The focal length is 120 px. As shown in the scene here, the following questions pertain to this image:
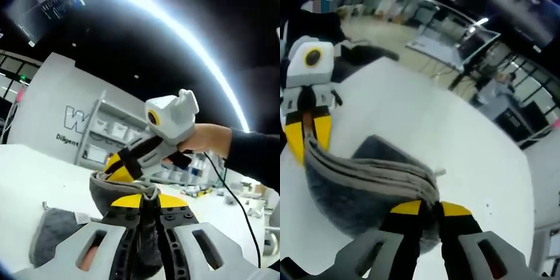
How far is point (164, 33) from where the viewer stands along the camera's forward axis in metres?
1.628

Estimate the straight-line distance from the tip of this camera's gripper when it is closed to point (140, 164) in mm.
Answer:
89

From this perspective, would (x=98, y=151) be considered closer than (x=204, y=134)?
No

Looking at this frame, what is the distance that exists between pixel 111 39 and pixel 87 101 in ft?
5.001

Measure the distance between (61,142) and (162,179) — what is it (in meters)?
2.564

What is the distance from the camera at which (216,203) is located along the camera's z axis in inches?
30.76

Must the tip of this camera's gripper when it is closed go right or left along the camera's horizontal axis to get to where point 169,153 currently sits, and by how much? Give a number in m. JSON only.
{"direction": "right", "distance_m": 0.047}

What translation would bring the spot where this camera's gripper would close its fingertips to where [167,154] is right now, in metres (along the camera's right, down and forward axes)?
(0.043, -0.025, 0.088)

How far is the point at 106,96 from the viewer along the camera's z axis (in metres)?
2.869

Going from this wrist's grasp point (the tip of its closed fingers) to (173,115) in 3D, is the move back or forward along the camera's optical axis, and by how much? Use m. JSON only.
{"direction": "forward", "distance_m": 0.060}

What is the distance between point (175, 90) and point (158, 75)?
2.111 ft

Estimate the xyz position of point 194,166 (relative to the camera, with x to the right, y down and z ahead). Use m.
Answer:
(1.819, 0.896, 3.802)

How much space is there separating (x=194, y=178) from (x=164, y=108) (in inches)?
181.20

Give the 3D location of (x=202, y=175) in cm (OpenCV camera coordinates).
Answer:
(250.4, 146.8, 442.8)

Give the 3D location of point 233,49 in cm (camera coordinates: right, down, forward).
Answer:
(166.4, -165.4, 128.7)

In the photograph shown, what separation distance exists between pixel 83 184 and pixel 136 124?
101.44 inches

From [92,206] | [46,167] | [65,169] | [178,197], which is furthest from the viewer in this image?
[178,197]

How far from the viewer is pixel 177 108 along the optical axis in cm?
18.2

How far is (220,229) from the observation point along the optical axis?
0.300 meters

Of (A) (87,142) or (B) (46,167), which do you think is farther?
(A) (87,142)

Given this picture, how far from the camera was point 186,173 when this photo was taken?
3.739 metres

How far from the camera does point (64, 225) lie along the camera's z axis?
0.154 meters

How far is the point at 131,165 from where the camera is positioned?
215 mm

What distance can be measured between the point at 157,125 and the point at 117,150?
2.842 m

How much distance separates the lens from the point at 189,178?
11.837 ft

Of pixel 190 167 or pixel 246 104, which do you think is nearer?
pixel 246 104

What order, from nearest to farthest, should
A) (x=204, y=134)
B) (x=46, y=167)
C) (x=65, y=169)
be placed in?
1. (x=204, y=134)
2. (x=46, y=167)
3. (x=65, y=169)
